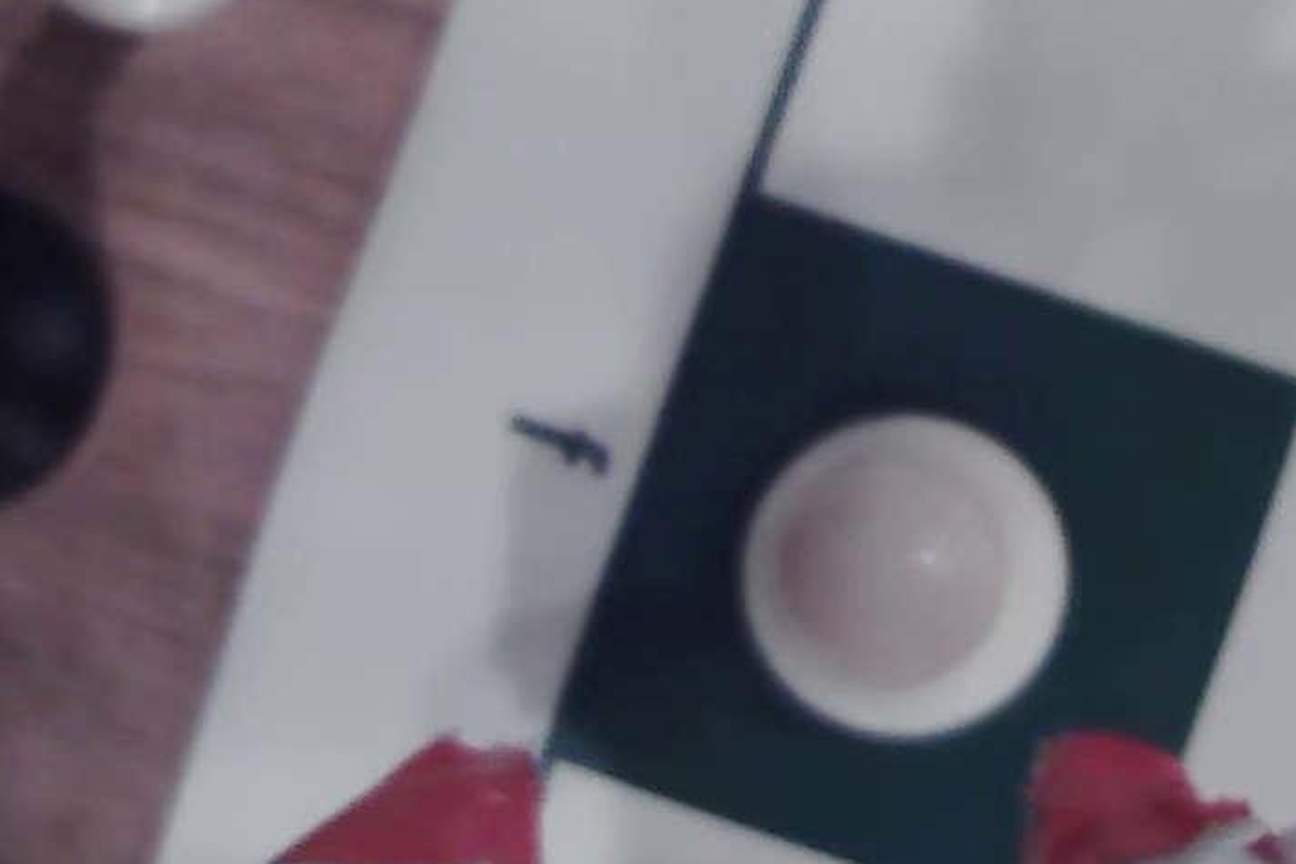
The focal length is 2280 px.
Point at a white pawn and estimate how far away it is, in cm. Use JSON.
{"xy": [903, 575], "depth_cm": 12.7}
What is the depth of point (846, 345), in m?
0.140
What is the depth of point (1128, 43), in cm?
14.1
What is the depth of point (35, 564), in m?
0.143
